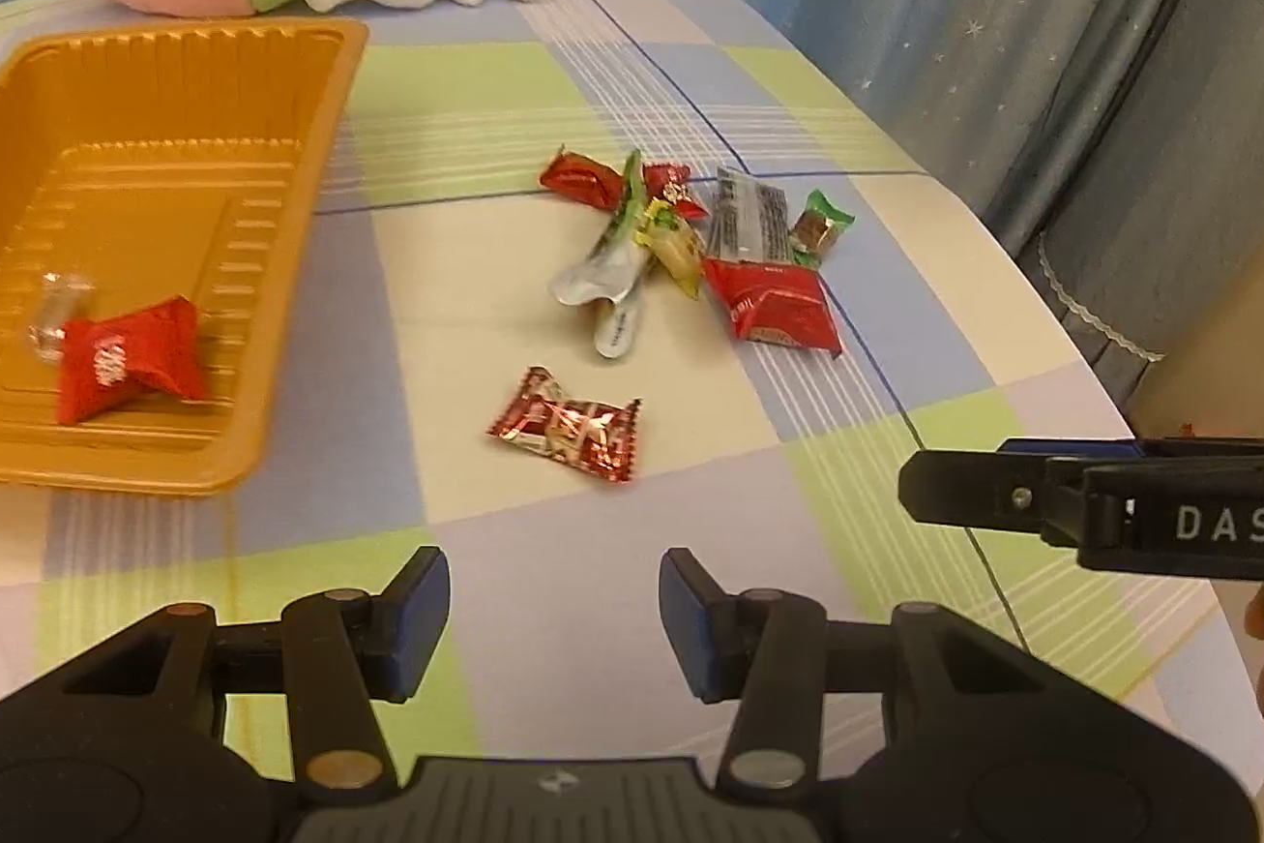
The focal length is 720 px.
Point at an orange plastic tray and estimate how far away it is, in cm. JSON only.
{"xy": [153, 161], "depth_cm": 33.4}
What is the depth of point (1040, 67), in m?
0.928
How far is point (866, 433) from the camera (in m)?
0.297
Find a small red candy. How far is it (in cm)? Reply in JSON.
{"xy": [137, 353], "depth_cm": 23.7}
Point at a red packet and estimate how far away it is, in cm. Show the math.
Pixel: (771, 300)
Opposite edges: (767, 341), (779, 263)
Apparent size = sqrt((779 - 767)^2 + (341 - 263)^2) = 79 px
Physical size ≈ 3.6 cm
Depth = focal length * physical size / apparent size = 720 * 3.6 / 79 = 32.8 cm
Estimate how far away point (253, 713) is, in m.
0.192
